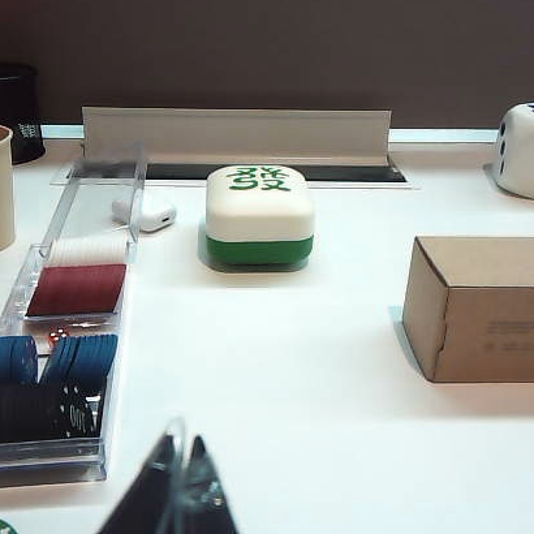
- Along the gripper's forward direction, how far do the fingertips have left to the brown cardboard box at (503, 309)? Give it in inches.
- Around 8.2 inches to go.
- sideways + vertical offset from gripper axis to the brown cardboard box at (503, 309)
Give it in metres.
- You'd move 0.158 metres right and 0.127 metres down.
